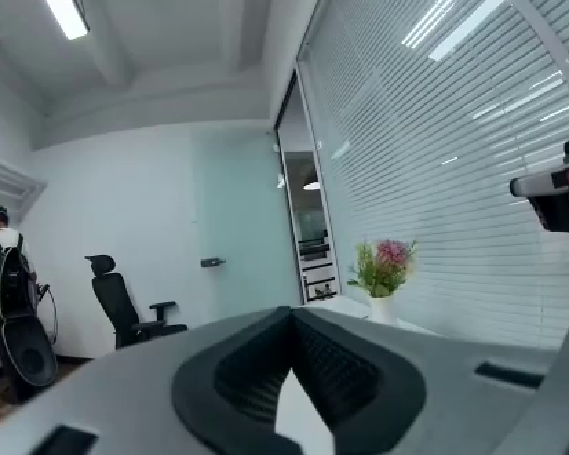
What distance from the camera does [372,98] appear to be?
26.60 inches

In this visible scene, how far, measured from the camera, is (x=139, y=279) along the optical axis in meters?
1.746

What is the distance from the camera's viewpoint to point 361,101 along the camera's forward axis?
0.739m

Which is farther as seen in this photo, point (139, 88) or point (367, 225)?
point (139, 88)

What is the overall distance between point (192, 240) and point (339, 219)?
1.420m

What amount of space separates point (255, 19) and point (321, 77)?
5.583ft

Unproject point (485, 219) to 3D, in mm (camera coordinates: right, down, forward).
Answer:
(479, -7, 379)

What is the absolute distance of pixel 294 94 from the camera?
1577mm

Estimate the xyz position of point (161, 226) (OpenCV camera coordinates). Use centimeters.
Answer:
(-116.3, 1.0, 182.9)

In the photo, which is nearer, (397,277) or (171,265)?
(397,277)

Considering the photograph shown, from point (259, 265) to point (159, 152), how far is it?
1.539 metres

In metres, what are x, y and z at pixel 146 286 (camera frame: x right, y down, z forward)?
(-1.290, 0.571, 1.753)

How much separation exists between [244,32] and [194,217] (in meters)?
2.196

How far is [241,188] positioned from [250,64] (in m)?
1.764

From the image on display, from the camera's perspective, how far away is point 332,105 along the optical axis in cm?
94.7

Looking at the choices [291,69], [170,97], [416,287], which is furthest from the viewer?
[170,97]

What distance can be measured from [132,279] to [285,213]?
162.6 cm

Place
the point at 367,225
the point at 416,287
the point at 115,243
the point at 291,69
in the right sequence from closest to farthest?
the point at 416,287 < the point at 367,225 < the point at 291,69 < the point at 115,243

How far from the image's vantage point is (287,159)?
7.799 ft

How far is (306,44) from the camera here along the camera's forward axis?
1.065 m

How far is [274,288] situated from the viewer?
1.980 m

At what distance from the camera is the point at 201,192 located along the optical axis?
1.931m

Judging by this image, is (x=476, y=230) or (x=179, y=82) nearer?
(x=476, y=230)
